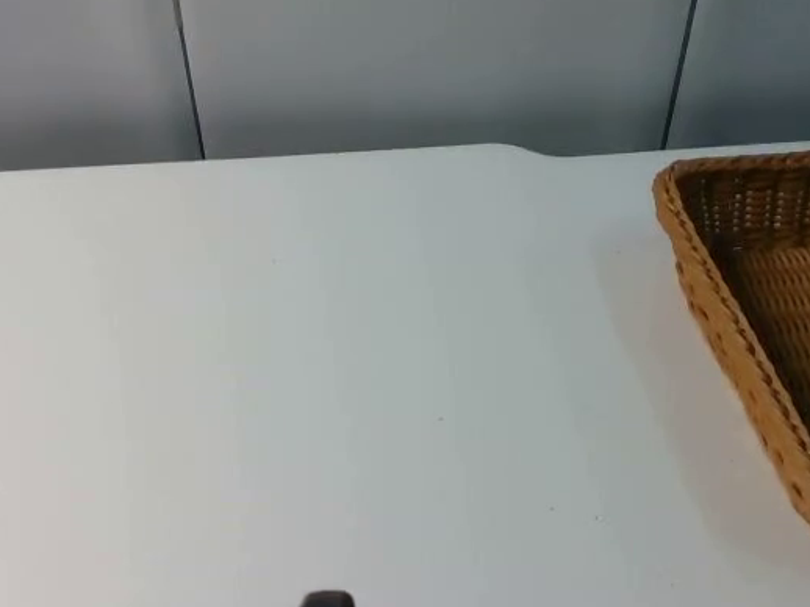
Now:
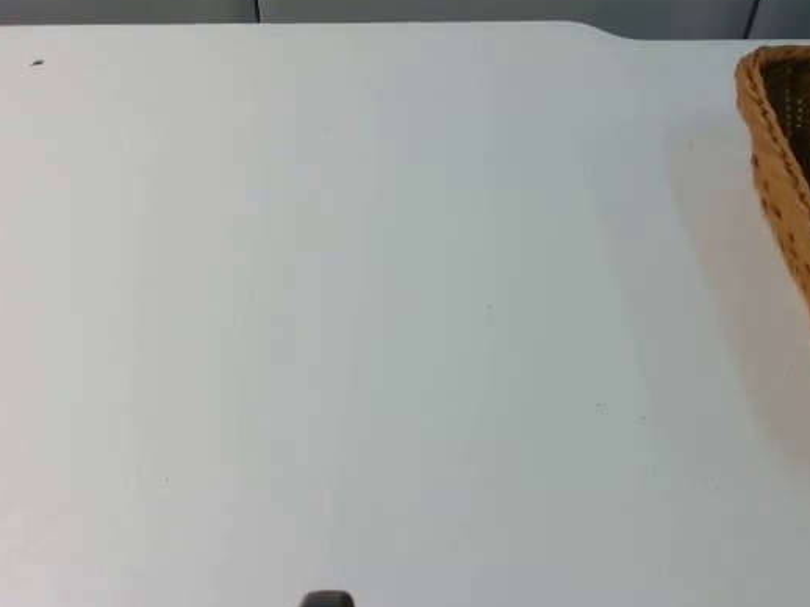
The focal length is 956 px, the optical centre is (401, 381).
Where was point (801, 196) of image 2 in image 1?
[723, 300]
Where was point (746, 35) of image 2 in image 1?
[663, 145]
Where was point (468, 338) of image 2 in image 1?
[422, 452]
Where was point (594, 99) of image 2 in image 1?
[526, 214]
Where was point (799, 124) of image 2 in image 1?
[718, 228]
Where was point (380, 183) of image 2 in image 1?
[329, 306]
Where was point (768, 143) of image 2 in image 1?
[688, 251]
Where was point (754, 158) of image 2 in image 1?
[678, 264]
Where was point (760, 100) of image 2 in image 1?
[678, 212]
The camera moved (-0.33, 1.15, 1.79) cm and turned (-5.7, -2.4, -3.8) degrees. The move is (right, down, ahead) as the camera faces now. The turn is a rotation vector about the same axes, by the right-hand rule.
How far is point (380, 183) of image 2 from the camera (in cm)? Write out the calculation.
In image 1: (329, 306)
Lens distortion: small
With the camera's turn undone = (329, 306) rotated by (5.7, 2.4, 3.8) degrees = (377, 206)
Disparity in y = 206 - 183 = 23 px
Pixels from centre = 206 - 381 = -175 px
Depth = (focal length * move down - pixels from centre * move ahead) / disparity = (956 * 1.15 - (-175) * 1.79) / 23 = (1099.4 - (-313.25)) / 23 = 1412.65 / 23 = 61.4 cm
